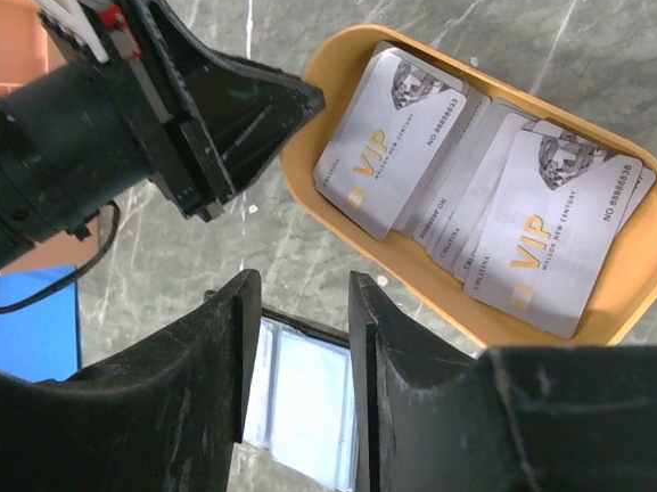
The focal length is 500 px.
How long is the card at [567, 182]? Give it in m. No need to be exact. -> about 0.09 m
How far apart, point to point, are the card at [567, 182] and the orange tray at [647, 251]? Give it in m. No need to be exact. -> about 0.04 m
